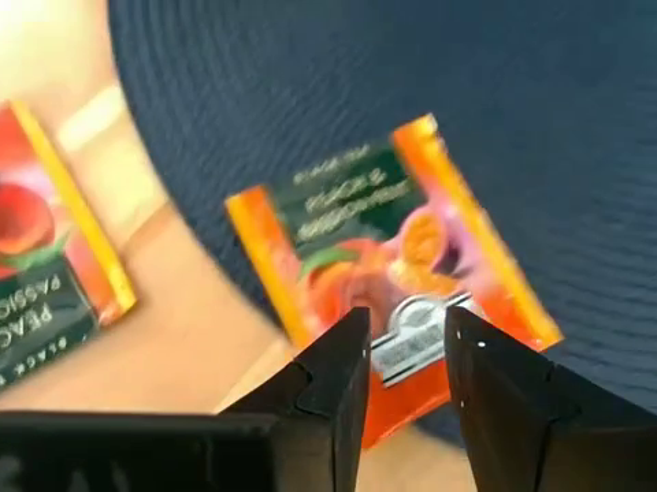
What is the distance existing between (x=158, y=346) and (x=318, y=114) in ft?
0.28

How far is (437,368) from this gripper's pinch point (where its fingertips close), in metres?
0.02

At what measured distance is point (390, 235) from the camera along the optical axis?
12.4 cm

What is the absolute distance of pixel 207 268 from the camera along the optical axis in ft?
0.42

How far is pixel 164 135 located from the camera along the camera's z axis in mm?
140

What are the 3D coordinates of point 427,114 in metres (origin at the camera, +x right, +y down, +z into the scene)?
(0.033, -0.044, 0.146)

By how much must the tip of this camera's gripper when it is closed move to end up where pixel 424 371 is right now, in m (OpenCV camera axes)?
(0.009, 0.012, 0.005)

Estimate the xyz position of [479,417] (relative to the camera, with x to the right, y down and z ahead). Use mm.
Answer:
(26, 30, 75)

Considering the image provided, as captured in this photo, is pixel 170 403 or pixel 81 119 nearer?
pixel 170 403

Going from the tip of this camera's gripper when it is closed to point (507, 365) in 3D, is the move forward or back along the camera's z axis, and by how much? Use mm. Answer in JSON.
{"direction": "back", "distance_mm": 36}

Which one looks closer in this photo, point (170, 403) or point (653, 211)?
point (170, 403)

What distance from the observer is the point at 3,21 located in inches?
5.93

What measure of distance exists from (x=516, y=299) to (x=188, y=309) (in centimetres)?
9.2

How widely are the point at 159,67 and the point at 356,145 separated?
0.07 metres

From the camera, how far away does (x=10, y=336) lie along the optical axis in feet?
0.40

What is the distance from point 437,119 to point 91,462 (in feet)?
0.45

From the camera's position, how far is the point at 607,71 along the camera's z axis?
155 mm

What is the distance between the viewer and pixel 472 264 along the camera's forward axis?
0.12 m

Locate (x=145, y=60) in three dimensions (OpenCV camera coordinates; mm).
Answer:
(-59, -60, 148)

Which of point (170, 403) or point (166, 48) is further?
point (166, 48)

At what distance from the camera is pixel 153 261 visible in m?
0.13

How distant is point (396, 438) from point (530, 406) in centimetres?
6.1

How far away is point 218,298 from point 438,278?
62 mm

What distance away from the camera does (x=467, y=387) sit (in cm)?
8.0

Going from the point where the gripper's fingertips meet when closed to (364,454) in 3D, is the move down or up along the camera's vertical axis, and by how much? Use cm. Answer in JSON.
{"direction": "down", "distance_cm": 3.4}
